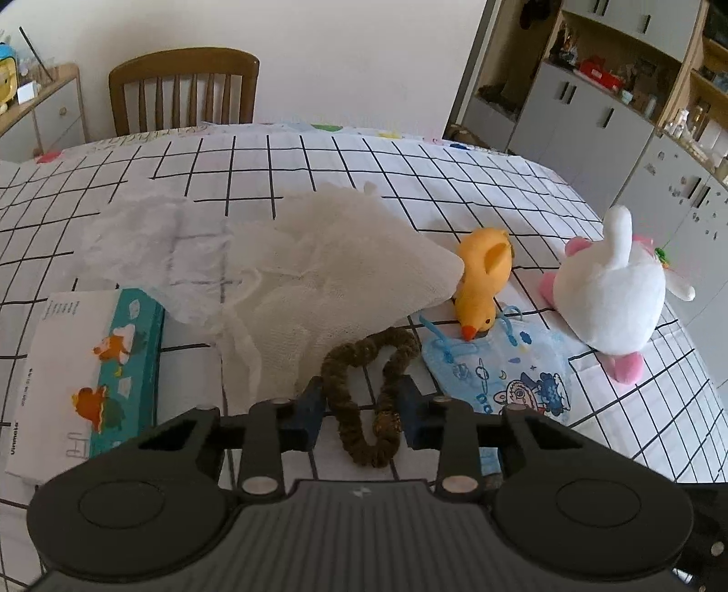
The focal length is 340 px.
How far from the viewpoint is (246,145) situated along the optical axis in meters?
0.331

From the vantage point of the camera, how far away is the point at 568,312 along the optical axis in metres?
0.228

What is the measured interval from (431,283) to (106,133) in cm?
114.7

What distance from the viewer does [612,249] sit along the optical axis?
0.604 feet

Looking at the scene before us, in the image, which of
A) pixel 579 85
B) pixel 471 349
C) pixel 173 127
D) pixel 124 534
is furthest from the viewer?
pixel 579 85

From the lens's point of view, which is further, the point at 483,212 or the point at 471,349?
the point at 483,212

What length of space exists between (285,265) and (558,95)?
8.113ft

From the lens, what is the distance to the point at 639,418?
197 millimetres

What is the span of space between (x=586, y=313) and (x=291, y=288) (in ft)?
0.680

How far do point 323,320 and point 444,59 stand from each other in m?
1.200

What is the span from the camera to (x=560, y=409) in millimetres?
186

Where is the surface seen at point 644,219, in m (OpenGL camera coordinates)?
(1.608, 0.479, -1.390)

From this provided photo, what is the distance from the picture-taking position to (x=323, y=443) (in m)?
0.157

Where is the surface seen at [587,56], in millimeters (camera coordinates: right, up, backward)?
(1621, 1774, -1528)

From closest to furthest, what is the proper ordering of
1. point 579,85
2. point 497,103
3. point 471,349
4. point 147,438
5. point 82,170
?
point 147,438, point 471,349, point 82,170, point 579,85, point 497,103

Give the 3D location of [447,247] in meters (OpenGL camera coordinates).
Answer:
(0.073, 0.048, -0.278)

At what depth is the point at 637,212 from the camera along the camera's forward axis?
1.425 meters

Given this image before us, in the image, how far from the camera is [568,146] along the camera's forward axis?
1.769 m

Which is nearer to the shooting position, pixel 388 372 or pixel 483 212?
pixel 388 372

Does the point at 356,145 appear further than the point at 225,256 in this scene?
Yes

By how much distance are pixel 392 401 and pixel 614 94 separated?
2355 millimetres

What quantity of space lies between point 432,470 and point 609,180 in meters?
2.186

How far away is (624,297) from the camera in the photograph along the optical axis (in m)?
0.189
